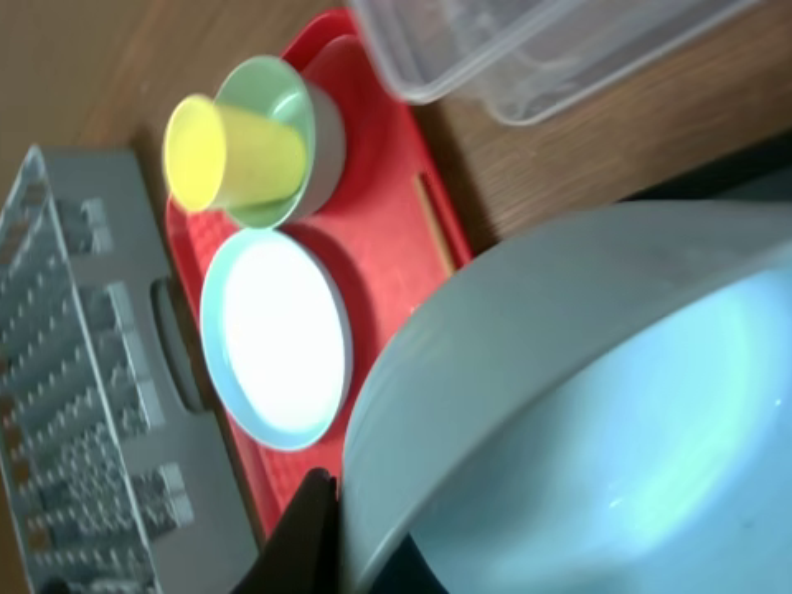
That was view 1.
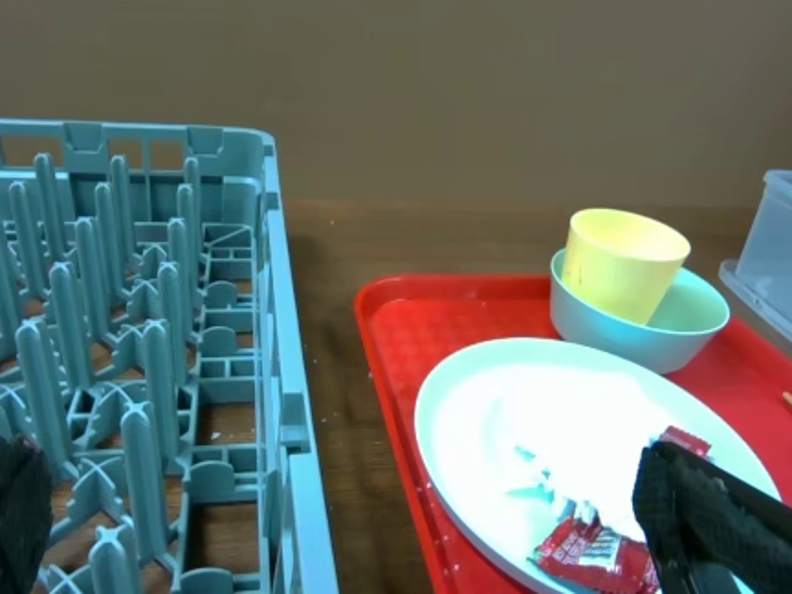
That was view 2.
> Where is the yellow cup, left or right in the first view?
left
